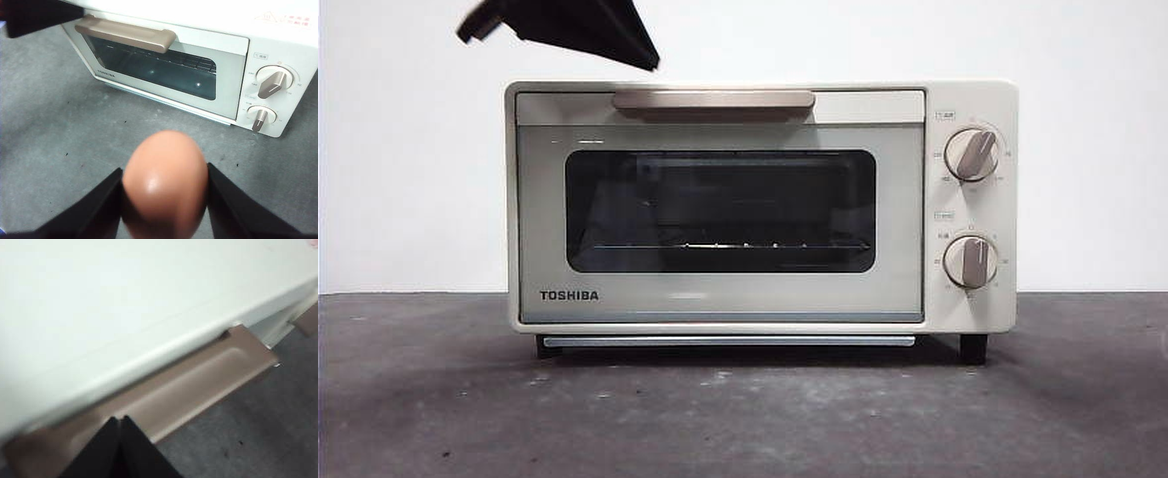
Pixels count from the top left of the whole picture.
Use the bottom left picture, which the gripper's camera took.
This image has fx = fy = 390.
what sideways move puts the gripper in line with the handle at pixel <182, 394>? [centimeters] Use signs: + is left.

-2.7

